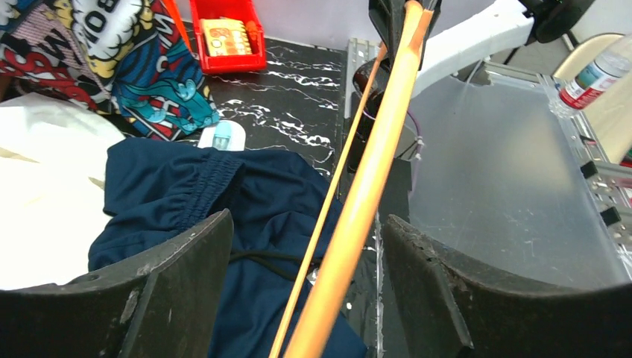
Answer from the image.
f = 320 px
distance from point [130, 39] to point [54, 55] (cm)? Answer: about 13.4 cm
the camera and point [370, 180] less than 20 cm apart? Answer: yes
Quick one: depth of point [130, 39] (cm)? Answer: about 41.1 cm
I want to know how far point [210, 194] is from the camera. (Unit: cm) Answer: about 37.4 cm
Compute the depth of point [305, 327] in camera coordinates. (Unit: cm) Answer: about 10.4 cm
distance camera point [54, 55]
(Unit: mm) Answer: about 449 mm
